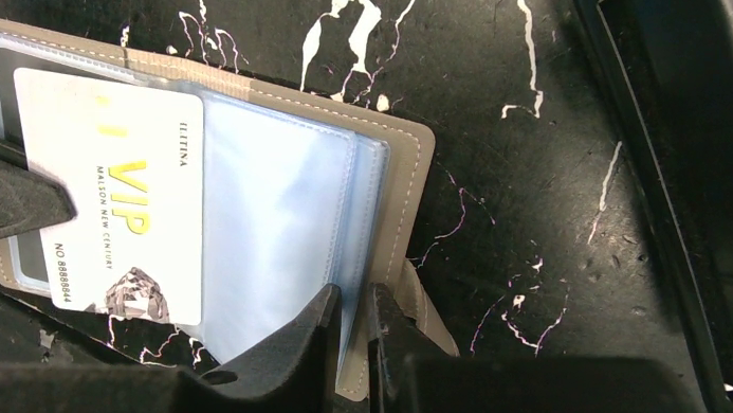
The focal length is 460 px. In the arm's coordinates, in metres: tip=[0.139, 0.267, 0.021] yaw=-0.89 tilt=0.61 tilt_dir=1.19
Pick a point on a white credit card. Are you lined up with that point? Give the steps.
White credit card: pixel (111, 133)
Spot straight below the gripper: (352, 292)
Offset right in the picture ~ -0.071 m
Offset up in the picture ~ 0.051 m
Picture right, in the arm's axes = (cos(yaw), sin(yaw)) = (cos(-0.89), sin(-0.89)) = (0.629, -0.777)
Picture up, in the arm's axes = (-sin(yaw), cos(yaw)) = (0.777, 0.629)
Move = offset right * picture right + offset up * picture up = -0.071 * (0.629, -0.777) + 0.051 * (0.777, 0.629) = (-0.005, 0.087) m
New position = tip + move = (0.139, 0.267) + (-0.005, 0.087) = (0.134, 0.354) m
Distance to move = sqrt((-0.005)**2 + 0.087**2) = 0.087 m
Lined up (within 0.02 m)? 0.087 >= 0.02, so no
